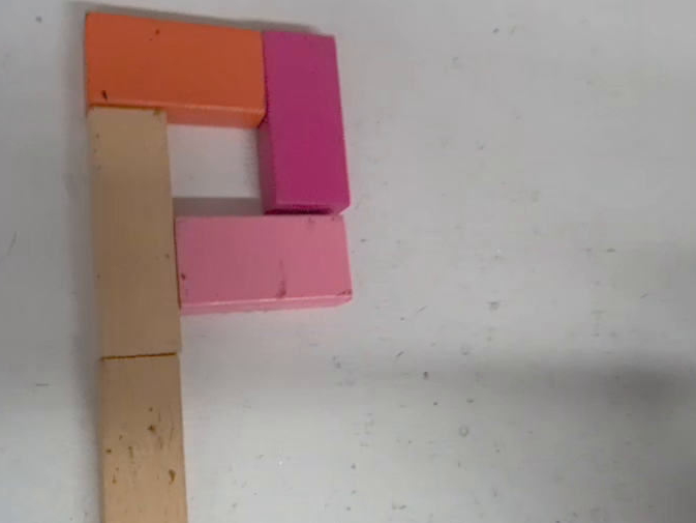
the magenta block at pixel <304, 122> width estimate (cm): 3.1
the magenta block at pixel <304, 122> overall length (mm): 62
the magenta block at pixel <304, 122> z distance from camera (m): 0.245
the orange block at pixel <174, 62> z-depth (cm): 23.2
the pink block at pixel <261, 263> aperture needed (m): 0.029
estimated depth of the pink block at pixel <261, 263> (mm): 232
